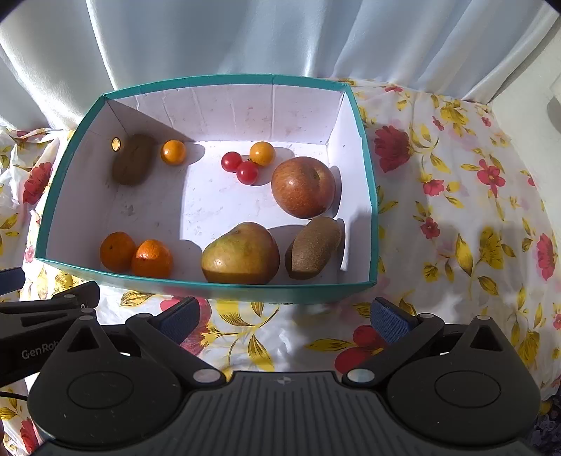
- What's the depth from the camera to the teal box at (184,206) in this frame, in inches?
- 11.4 in
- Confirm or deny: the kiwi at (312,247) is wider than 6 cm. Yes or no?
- no
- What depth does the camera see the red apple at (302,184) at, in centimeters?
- 25.0 cm
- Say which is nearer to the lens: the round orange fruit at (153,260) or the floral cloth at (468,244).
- the round orange fruit
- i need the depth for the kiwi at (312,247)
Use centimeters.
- 23.5 cm
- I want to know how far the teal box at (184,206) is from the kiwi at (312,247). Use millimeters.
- 159 mm
